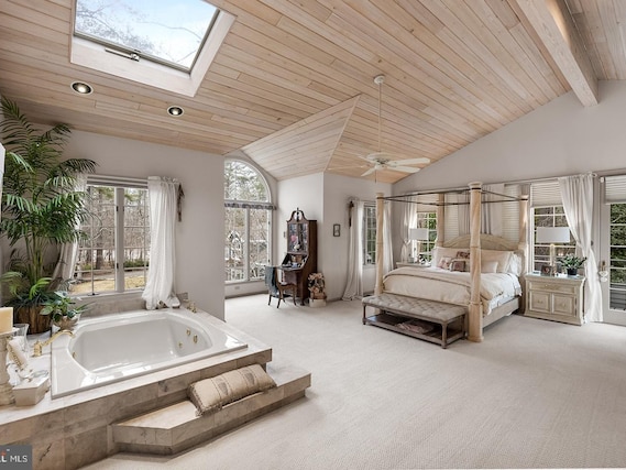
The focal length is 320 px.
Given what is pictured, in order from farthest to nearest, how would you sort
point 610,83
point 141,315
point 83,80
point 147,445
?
1. point 610,83
2. point 141,315
3. point 83,80
4. point 147,445

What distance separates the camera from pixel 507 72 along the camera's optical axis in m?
4.22

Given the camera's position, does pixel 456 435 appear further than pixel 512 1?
No

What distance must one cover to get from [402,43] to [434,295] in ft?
10.5

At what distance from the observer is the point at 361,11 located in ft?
9.04

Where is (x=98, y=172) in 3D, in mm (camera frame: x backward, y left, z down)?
(-3724, 2553, -744)

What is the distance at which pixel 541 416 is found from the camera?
8.08 ft

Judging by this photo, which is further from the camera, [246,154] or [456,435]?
[246,154]

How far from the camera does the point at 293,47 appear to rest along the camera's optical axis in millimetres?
3009

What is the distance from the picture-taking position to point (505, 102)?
16.7ft

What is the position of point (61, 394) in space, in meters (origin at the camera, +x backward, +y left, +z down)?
(-2.00, 1.62, 1.02)

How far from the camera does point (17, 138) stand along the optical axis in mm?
3185

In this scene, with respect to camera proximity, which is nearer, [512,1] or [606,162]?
[512,1]

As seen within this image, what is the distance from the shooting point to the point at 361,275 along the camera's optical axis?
6.63 meters

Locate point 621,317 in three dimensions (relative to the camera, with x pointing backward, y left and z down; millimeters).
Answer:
(-4819, -4606, 1237)

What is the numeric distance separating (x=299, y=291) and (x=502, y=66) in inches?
182

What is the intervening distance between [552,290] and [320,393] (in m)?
4.39

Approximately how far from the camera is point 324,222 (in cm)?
621

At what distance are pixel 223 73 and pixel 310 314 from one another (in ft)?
12.6

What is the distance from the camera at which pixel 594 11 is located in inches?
132

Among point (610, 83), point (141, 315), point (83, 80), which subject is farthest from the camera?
point (610, 83)

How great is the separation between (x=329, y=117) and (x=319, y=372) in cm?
331

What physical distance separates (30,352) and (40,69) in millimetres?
2406
